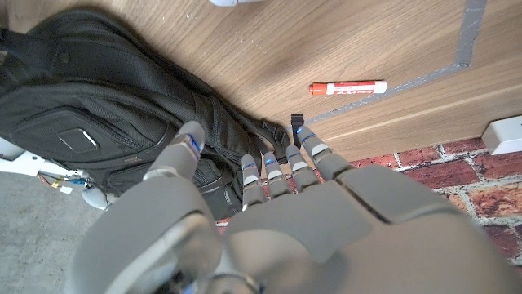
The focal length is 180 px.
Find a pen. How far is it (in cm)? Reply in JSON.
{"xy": [347, 86], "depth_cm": 30.3}
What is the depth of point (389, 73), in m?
0.290
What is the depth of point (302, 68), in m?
0.293
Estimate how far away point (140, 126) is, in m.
0.238
